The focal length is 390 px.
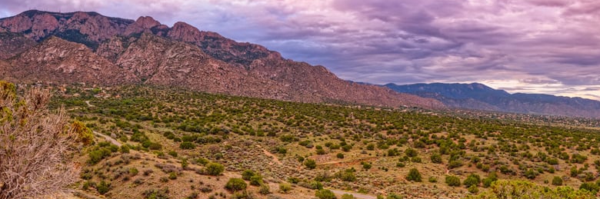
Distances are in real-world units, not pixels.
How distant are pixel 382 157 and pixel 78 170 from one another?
41399mm

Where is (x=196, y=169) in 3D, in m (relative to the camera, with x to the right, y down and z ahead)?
(-9.18, 6.16, 33.01)

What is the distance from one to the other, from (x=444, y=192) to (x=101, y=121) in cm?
4529

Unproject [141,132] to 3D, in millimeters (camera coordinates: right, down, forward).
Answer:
(-21509, 4457, 49925)

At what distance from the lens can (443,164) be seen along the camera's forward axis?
46.4m

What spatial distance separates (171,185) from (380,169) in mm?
23732

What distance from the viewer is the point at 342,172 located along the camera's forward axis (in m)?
41.6

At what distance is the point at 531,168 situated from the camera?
43.9 metres

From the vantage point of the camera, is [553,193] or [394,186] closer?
[553,193]

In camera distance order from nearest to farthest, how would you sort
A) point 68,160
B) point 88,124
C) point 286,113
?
point 68,160 → point 88,124 → point 286,113

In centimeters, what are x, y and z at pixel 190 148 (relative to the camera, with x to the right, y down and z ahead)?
(-1391, 619, 4721)

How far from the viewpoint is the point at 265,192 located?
2927 cm

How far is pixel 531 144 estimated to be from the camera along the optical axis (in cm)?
5557

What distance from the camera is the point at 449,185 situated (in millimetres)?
40291

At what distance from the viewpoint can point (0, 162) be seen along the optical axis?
8.52 m

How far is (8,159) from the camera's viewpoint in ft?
28.1

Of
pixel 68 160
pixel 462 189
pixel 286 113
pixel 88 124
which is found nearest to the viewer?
pixel 68 160

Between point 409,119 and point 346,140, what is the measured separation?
25839 millimetres

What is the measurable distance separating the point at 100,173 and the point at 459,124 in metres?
60.2

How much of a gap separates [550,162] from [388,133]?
1907 centimetres

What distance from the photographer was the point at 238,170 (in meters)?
39.0

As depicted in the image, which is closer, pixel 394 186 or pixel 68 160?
pixel 68 160

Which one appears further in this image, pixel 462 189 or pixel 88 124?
pixel 88 124
